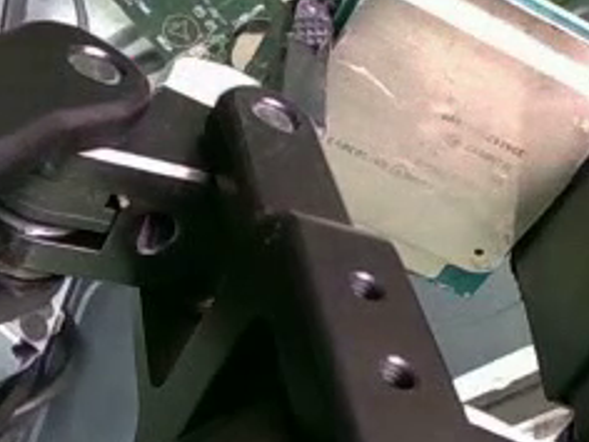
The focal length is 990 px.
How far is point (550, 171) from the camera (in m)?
0.152
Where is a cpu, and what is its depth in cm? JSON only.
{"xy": [462, 138], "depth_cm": 15.0}
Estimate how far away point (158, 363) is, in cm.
11.0
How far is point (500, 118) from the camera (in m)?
0.148
